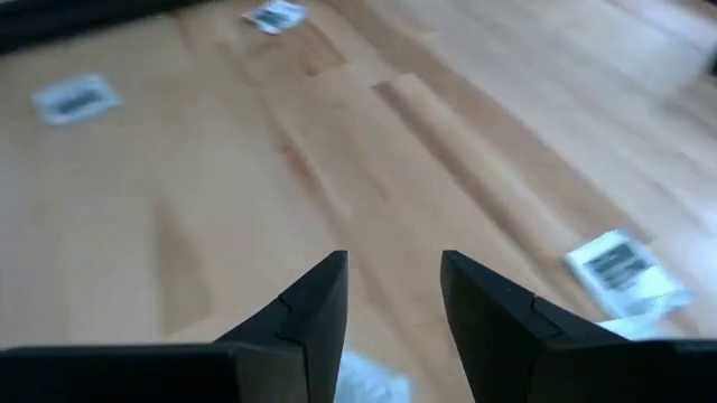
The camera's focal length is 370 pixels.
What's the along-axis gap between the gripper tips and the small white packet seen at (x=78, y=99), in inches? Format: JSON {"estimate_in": 9.1}
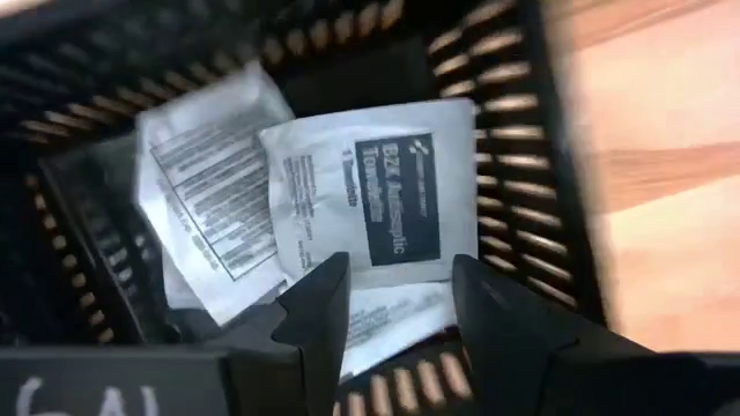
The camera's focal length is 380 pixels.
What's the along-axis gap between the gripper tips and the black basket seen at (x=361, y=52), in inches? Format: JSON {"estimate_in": 1.4}
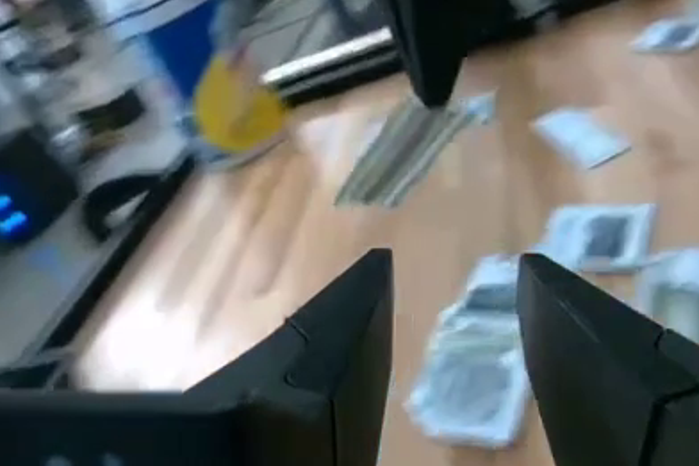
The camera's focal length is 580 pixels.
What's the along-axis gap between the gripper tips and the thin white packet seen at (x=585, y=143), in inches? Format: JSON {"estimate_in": 12.3}
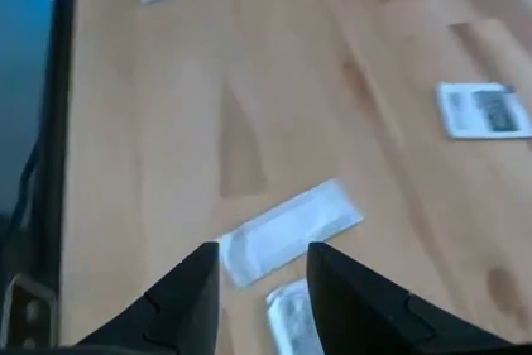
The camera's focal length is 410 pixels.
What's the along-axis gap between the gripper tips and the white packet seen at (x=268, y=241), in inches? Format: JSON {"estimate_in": 4.8}
